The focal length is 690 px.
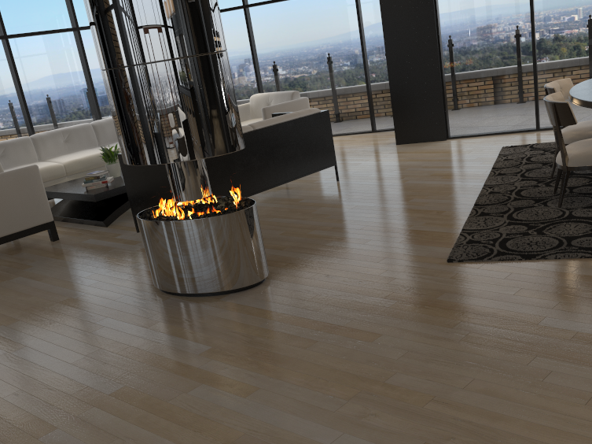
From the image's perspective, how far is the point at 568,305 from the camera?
3.49 metres

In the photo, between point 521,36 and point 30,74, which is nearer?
point 521,36

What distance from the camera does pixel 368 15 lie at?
997 centimetres

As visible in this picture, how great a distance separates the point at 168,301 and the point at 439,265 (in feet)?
5.83

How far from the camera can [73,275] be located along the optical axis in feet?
18.3

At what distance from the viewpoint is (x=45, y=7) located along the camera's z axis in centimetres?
926

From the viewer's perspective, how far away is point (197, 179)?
4546mm

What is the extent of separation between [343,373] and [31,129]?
719 centimetres

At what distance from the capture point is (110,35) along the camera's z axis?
424cm

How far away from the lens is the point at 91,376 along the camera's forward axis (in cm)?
364

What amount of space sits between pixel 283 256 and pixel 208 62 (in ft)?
5.18

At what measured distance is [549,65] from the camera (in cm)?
816

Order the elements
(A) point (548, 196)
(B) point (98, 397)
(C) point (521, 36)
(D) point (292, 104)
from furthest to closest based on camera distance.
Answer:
(D) point (292, 104)
(C) point (521, 36)
(A) point (548, 196)
(B) point (98, 397)

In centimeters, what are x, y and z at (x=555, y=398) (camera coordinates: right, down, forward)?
(103, 70, 268)

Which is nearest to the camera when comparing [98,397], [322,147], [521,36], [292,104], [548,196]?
[98,397]

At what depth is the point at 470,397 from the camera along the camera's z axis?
2798 millimetres

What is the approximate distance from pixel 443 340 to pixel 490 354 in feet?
0.92

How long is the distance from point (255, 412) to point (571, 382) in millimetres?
1338

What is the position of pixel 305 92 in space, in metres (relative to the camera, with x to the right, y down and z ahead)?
(0.15, -1.94, 10.66)

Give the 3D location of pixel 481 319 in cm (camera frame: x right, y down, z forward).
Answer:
(96, 50, 351)

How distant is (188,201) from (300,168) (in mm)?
2584

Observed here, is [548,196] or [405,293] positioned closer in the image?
[405,293]

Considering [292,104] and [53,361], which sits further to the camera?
[292,104]
